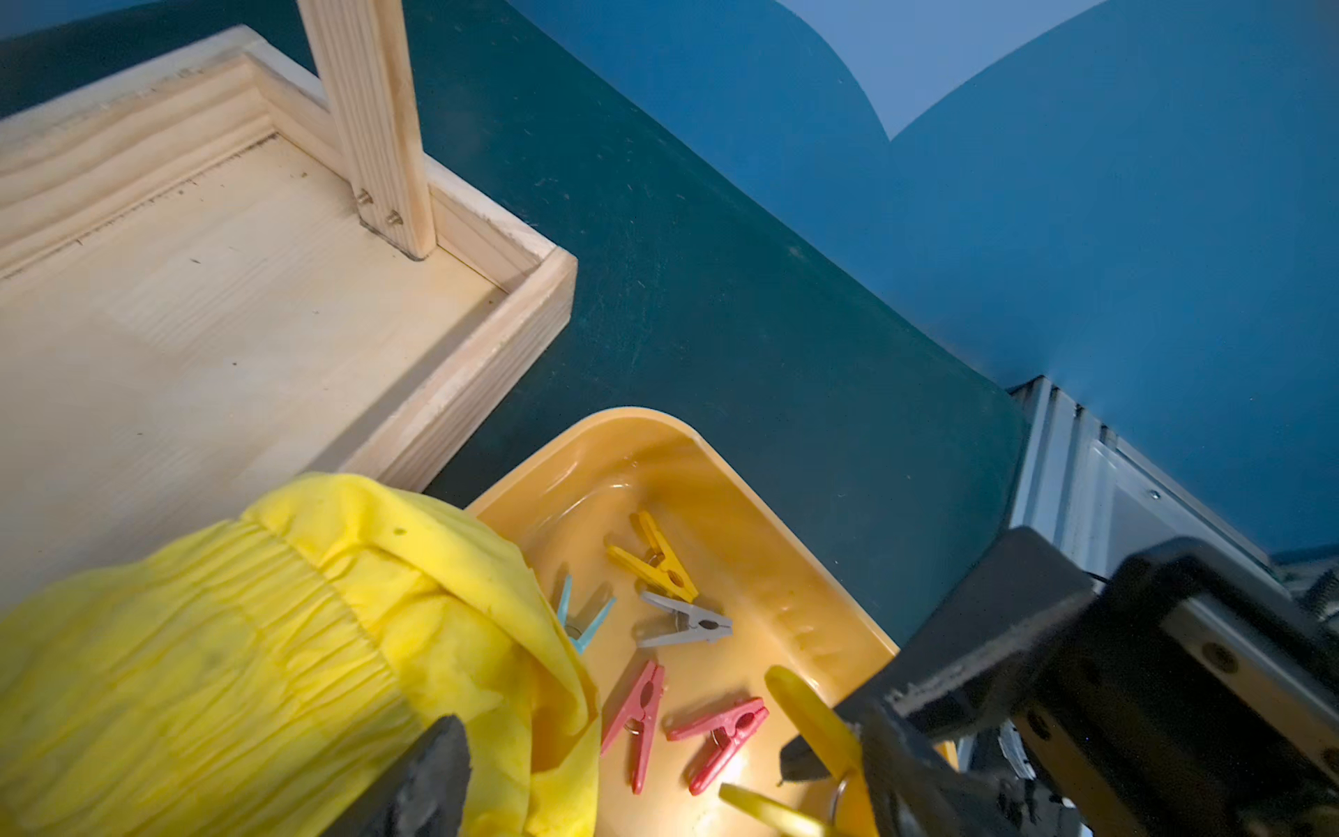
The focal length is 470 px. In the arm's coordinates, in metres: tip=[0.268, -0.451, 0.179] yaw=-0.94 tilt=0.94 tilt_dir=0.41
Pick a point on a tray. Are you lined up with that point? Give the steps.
Tray: pixel (761, 552)
Spot straight below the gripper: (569, 703)
Offset right in the image ≈ 0.096 m
Offset up in the image ≈ 0.069 m
Image right, in the arm's axes = (cos(yaw), sin(yaw)) = (cos(-0.94), sin(-0.94)) = (0.590, -0.808)
Image up, in the arm's axes = (-sin(yaw), cos(yaw)) = (0.808, 0.590)
Move = offset right × image right + offset up × image up = 0.096 × (0.590, -0.808) + 0.069 × (0.808, 0.590) = (0.112, -0.037) m
Goal = tip + move = (0.268, -0.451) + (0.112, -0.037) = (0.380, -0.488) m
Distance to move = √(0.112² + (-0.037)²) = 0.118 m
Lined up (within 0.02 m)? 0.118 ≥ 0.02, so no
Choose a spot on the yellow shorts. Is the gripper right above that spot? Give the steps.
Yellow shorts: pixel (254, 637)
Spot straight below the gripper: (569, 703)
Offset right in the image ≈ -0.078 m
Offset up in the image ≈ 0.014 m
Image right, in the arm's axes = (cos(yaw), sin(yaw)) = (cos(-0.94), sin(-0.94)) = (0.590, -0.808)
Image up, in the arm's axes = (-sin(yaw), cos(yaw)) = (0.808, 0.590)
Move = offset right × image right + offset up × image up = -0.078 × (0.590, -0.808) + 0.014 × (0.808, 0.590) = (-0.035, 0.071) m
Goal = tip + move = (0.268, -0.451) + (-0.035, 0.071) = (0.233, -0.380) m
Distance to move = √((-0.035)² + 0.071²) = 0.079 m
Lined up (within 0.02 m)? 0.079 ≥ 0.02, so no
